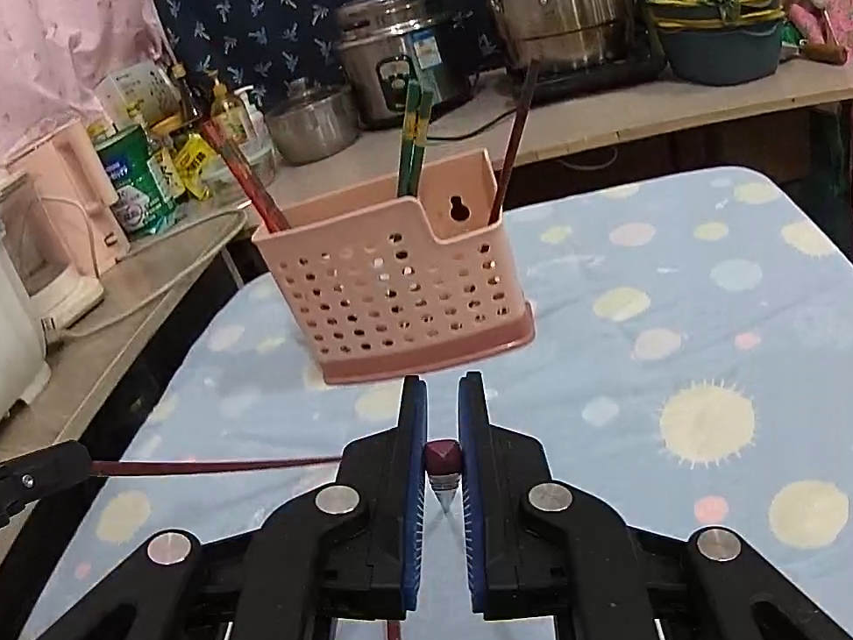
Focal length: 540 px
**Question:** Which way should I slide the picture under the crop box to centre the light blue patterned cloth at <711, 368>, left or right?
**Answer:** left

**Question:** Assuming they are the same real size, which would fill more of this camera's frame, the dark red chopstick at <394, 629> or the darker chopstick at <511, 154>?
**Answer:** the dark red chopstick

